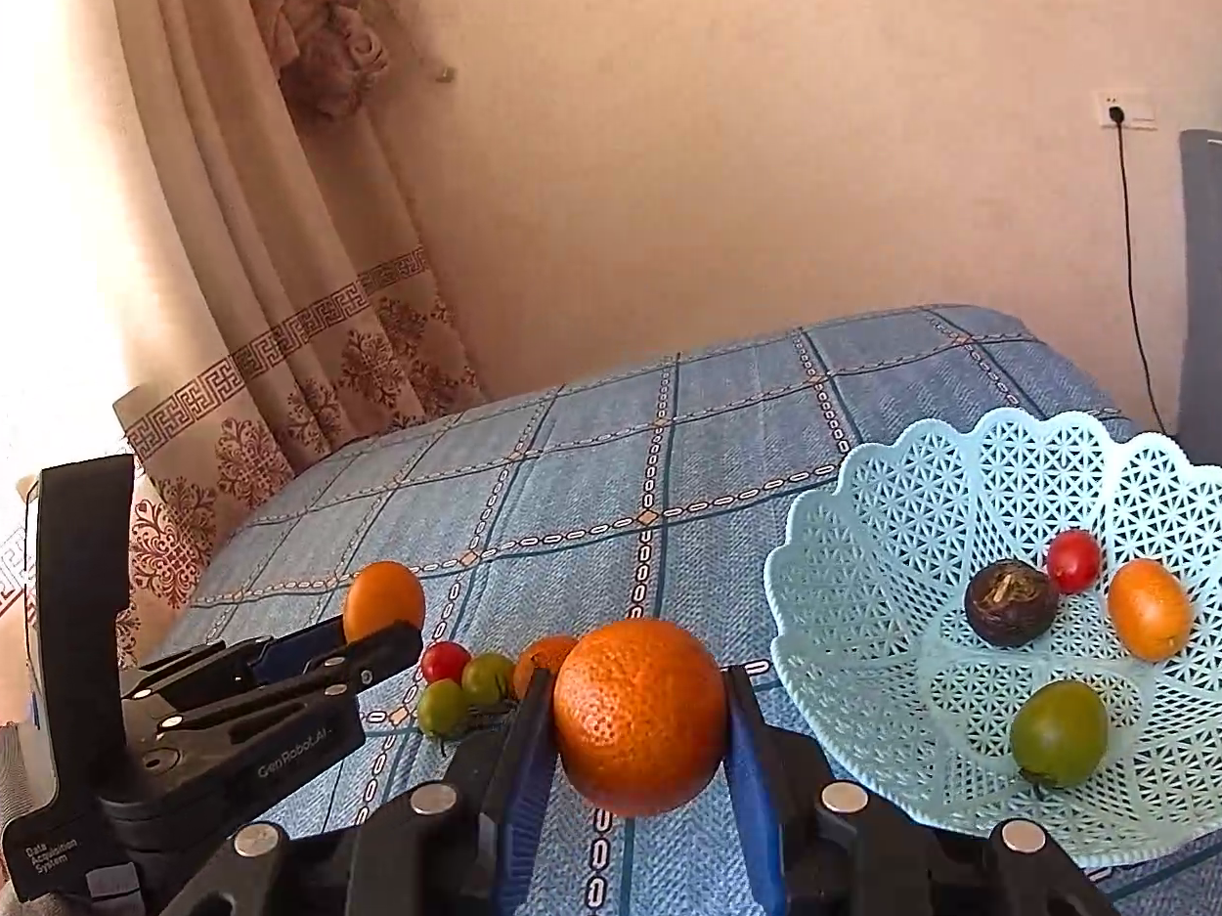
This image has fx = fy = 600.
(1) I'm curious how wide the pebbled orange at [641, 695] is. Spell it out.
Solution: thirty-one millimetres
(2) Let me check the distance from the pale blue lattice basket at [880, 660] to the pebbled orange at [641, 695]. Spell it out.
Solution: one hundred forty-nine millimetres
(3) Which is further off, the green fruit at [1060, 730] or the pebbled orange at [641, 695]?
Solution: the green fruit
(4) Depth reading at the pale blue lattice basket? Spell it out.
Solution: two hundred sixteen millimetres
